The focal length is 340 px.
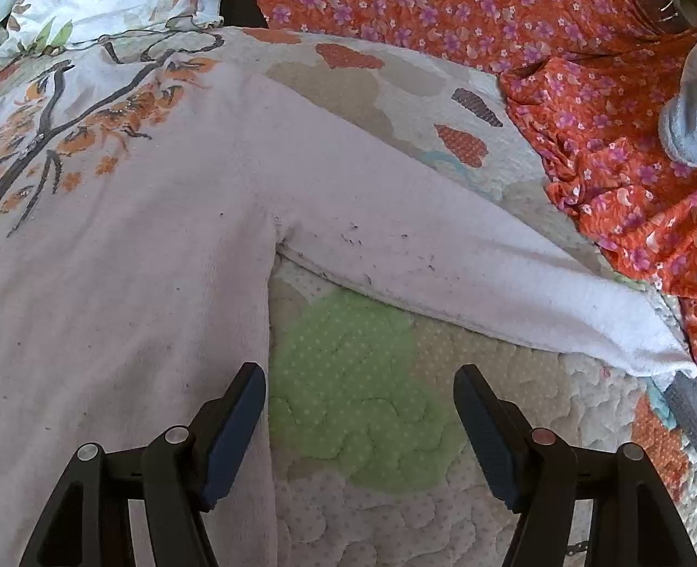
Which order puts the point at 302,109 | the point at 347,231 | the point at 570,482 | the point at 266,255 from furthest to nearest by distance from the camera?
the point at 302,109 → the point at 347,231 → the point at 266,255 → the point at 570,482

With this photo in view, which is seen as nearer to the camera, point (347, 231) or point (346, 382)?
point (346, 382)

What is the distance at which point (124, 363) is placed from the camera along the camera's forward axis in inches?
4.28

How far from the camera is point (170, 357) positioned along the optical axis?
11.5cm

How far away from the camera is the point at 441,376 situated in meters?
0.15

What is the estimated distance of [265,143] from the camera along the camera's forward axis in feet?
0.68

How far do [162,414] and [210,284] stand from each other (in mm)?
59

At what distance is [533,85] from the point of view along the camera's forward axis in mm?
366

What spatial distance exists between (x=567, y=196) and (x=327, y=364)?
0.977 feet

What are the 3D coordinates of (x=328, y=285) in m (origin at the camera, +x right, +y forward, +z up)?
(-0.010, 0.161, -0.001)

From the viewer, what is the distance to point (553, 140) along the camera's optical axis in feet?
1.09

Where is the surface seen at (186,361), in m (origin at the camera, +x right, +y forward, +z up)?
(-0.063, 0.116, -0.030)

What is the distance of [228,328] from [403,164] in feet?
0.55

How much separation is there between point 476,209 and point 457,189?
2.1 centimetres

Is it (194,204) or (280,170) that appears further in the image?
(280,170)

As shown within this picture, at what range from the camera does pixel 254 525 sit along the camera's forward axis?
89 mm

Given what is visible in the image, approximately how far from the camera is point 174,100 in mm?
202

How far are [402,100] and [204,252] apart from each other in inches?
9.94

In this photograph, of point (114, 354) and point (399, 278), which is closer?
point (114, 354)

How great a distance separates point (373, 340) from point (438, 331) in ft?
0.12

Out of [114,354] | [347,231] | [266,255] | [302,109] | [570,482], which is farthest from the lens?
[302,109]

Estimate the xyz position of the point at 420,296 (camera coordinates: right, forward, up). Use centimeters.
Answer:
(3.7, 17.0, -0.7)

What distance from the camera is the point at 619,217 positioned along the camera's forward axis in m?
0.26
